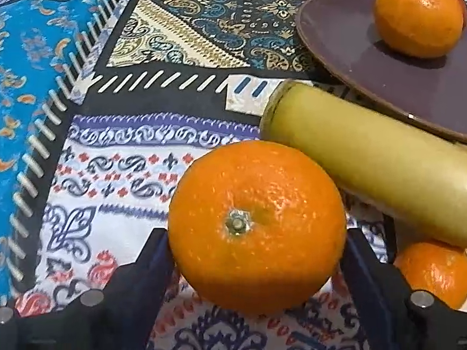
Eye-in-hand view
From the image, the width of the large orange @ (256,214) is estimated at 58 mm.
